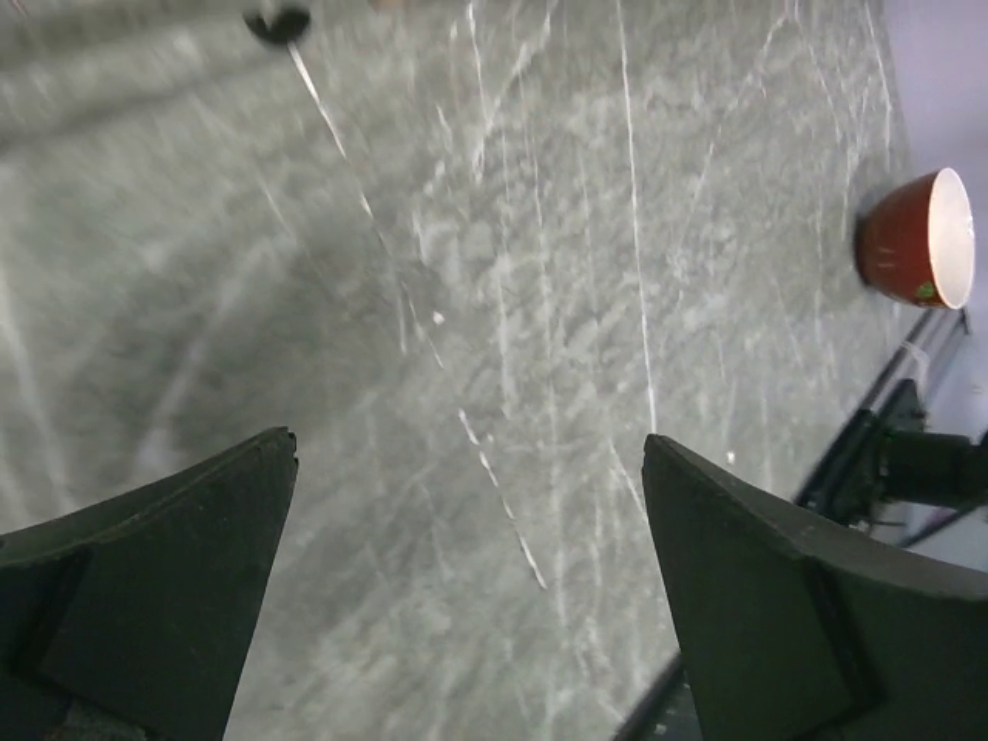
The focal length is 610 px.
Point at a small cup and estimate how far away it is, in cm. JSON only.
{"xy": [917, 235], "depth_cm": 46.7}
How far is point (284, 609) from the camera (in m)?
0.225
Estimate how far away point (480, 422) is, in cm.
28.0
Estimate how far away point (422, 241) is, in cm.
26.1
